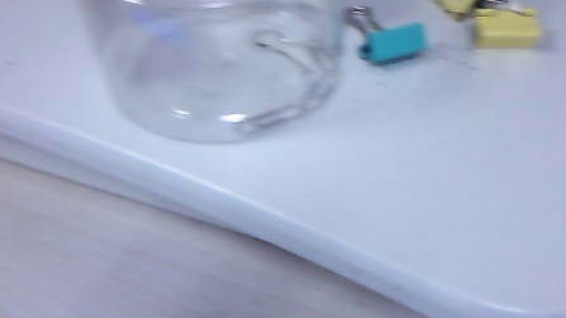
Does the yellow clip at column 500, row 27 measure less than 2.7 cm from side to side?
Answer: Yes
